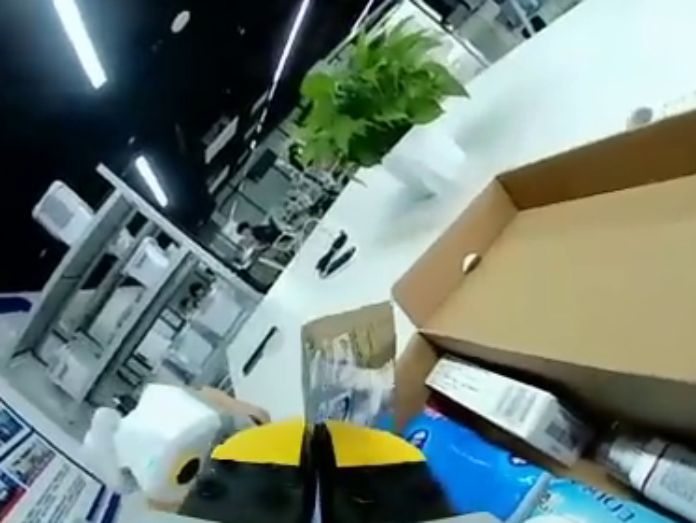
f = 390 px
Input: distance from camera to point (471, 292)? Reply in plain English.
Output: Estimated at 22.6 centimetres.
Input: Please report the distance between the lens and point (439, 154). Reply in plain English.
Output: Approximately 65.5 centimetres.
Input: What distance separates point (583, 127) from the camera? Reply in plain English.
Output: Roughly 36.1 centimetres.
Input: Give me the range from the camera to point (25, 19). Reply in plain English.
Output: The camera is 125.9 centimetres from point (25, 19).
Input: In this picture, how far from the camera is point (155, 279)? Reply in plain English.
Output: 212.8 centimetres.
